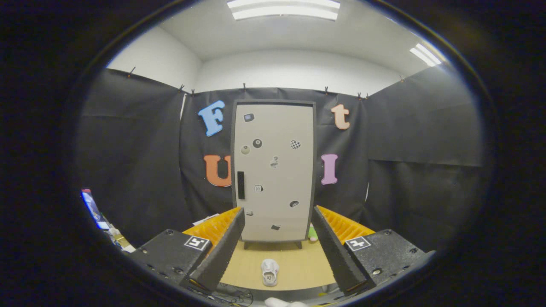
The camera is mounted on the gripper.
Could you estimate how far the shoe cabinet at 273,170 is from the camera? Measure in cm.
approximately 59.2 cm
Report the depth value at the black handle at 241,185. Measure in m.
approximately 0.585 m
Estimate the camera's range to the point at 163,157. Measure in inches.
approximately 34.4 in
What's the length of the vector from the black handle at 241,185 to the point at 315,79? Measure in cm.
approximately 140.5 cm
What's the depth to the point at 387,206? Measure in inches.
approximately 31.2 in
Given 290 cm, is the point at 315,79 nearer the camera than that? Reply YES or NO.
YES
